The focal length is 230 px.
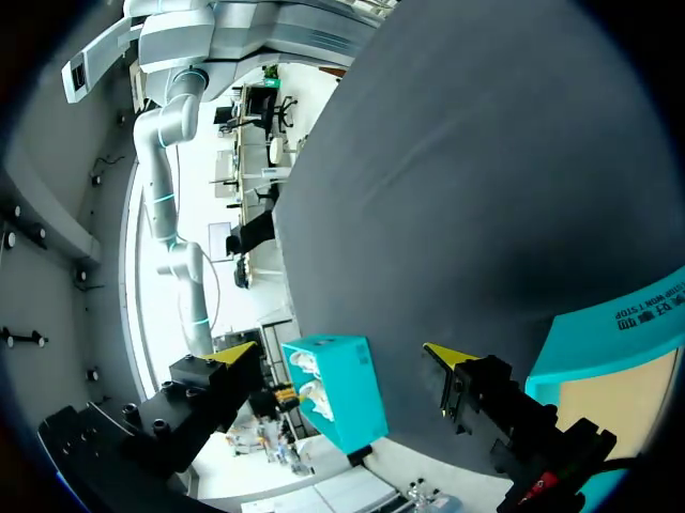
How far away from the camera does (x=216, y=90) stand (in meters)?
0.534

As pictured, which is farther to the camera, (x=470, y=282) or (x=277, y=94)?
(x=277, y=94)

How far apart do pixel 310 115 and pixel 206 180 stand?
2.146 m

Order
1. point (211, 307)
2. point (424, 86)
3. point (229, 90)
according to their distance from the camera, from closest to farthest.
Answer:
point (424, 86) → point (211, 307) → point (229, 90)

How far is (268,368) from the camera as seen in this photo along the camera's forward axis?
2.528 meters

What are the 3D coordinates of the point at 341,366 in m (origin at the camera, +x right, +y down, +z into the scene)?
(0.003, 0.237, 0.479)

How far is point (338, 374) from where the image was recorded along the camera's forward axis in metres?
0.469

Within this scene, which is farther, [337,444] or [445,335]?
[337,444]

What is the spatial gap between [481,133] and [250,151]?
4526 millimetres

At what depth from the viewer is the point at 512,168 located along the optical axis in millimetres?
202

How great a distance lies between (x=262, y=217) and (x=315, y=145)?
180.2 cm

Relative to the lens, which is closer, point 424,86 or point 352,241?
point 424,86

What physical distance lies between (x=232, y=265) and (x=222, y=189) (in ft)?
4.380

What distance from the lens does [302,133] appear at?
2669 millimetres

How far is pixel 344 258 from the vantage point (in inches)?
22.92

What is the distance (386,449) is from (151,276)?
3.798 metres

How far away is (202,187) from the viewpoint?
315.2cm

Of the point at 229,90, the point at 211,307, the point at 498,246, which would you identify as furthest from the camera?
the point at 229,90

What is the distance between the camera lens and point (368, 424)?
1.504 ft

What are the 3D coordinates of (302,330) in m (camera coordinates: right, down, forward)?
(-0.173, 0.310, 0.979)

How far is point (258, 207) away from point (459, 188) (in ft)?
10.976

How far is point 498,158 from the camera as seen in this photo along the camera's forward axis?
0.707ft

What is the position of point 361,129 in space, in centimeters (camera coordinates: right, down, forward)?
(4.6, -29.8, 44.5)
